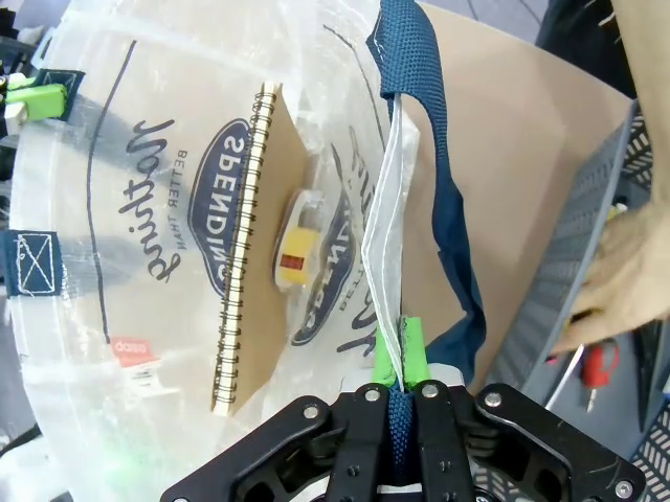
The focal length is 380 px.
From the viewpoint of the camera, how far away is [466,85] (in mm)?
326

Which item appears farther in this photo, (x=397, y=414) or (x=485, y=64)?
(x=485, y=64)

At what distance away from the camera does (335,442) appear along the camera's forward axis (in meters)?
0.09

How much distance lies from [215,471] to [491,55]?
0.40 meters

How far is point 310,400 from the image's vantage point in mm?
102

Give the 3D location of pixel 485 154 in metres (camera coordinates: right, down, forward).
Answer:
(0.140, -0.098, 0.327)

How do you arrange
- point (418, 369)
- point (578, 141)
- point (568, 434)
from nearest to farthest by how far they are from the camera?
1. point (568, 434)
2. point (418, 369)
3. point (578, 141)

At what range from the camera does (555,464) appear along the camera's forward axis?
0.232 ft

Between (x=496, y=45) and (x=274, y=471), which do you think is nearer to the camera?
(x=274, y=471)

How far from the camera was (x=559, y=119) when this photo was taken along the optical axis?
32.0cm

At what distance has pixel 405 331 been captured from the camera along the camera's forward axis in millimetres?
132

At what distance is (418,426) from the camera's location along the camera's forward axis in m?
0.09

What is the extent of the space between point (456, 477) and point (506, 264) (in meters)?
0.30

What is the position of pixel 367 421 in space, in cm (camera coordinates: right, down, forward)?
(0.8, 4.3, 9.3)

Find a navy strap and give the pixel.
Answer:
(414,94)

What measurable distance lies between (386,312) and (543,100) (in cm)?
32.8

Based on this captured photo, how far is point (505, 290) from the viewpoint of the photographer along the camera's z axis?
33.1 centimetres

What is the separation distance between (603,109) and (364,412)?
16.10 inches
